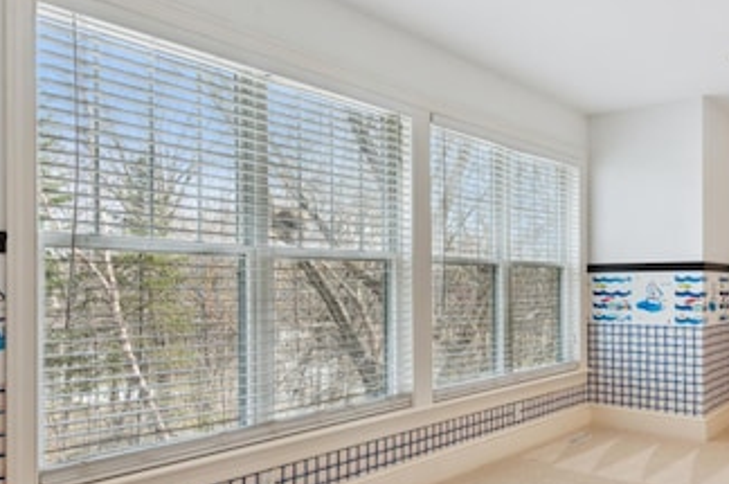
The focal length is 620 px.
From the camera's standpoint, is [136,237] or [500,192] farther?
[500,192]

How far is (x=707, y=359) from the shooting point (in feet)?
14.3

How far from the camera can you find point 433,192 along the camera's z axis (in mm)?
3605

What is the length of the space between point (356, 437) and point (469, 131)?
1960 millimetres

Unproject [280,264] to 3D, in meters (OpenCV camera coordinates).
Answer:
(-0.37, 0.11, 2.81)

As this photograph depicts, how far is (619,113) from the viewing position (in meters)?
4.85

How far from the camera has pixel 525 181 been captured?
14.5 feet

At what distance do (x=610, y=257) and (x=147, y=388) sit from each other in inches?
146

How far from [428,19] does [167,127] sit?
60.6 inches

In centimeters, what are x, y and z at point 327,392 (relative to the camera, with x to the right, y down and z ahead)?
(-17, 74, 297)

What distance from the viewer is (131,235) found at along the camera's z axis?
7.70 feet

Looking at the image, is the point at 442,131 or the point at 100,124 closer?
the point at 100,124

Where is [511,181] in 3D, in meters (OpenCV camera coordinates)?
(1.03, -0.41, 4.27)

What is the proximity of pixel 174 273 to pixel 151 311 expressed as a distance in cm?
17

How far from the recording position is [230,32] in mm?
2663

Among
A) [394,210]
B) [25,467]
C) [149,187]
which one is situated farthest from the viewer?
[394,210]

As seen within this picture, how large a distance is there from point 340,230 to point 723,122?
3.46m

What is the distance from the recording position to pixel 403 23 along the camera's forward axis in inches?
132

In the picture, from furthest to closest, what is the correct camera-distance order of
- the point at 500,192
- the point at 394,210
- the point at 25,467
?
the point at 500,192, the point at 394,210, the point at 25,467

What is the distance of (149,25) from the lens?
7.99 ft

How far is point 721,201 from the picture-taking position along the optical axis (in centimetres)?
464

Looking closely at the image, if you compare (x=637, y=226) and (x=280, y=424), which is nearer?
(x=280, y=424)

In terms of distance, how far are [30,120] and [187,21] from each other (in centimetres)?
73
